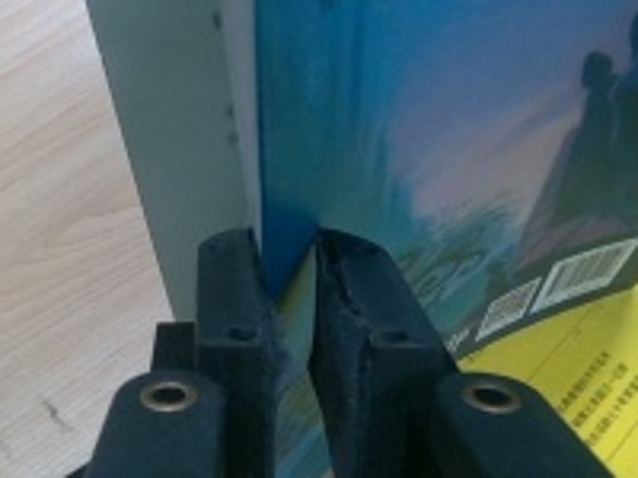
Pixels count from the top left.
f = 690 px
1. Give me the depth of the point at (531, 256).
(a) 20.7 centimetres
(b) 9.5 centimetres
a
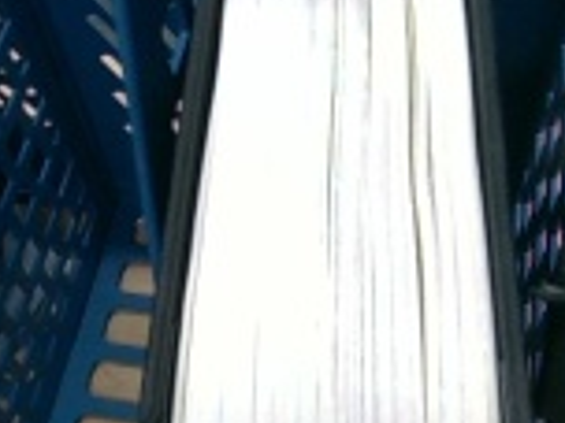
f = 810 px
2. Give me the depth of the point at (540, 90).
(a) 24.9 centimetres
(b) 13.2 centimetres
a
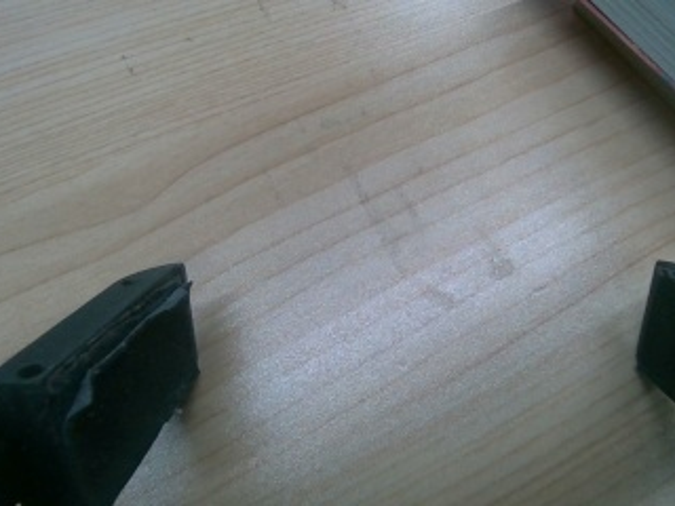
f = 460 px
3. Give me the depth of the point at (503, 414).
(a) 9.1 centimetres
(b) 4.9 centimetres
a
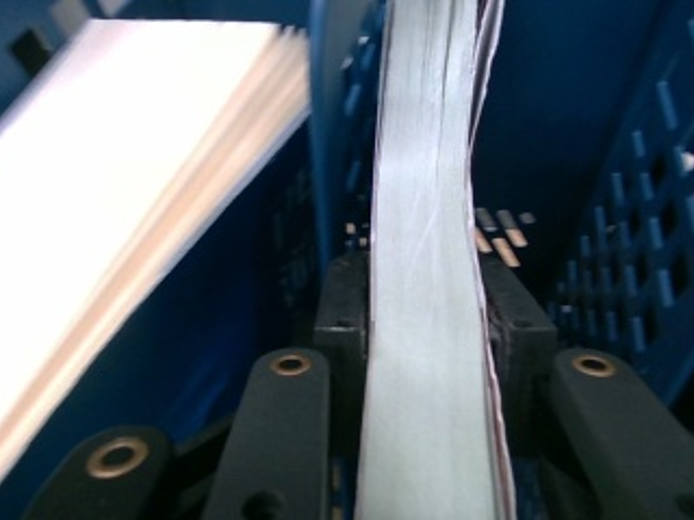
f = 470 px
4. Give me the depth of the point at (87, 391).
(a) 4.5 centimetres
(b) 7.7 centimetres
b
